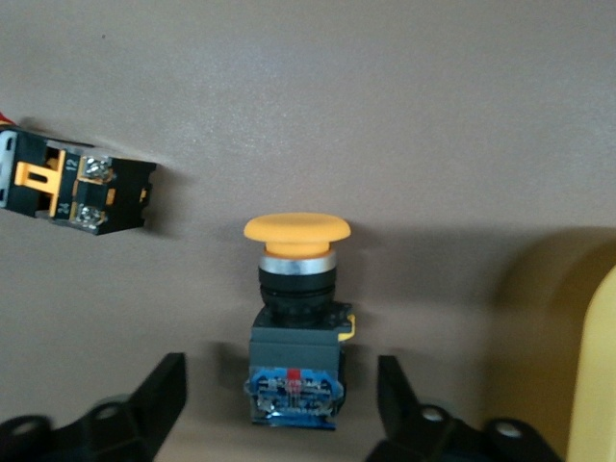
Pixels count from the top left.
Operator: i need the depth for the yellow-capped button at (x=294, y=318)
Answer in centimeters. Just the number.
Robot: 13.6
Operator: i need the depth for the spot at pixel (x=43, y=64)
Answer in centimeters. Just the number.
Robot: 16.1
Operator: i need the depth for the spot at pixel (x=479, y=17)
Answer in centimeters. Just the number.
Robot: 14.1
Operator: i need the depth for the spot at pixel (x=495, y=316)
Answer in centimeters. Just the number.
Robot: 15.2
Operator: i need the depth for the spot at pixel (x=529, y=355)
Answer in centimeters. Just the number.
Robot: 14.9
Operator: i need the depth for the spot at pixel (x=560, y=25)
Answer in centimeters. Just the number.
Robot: 13.8
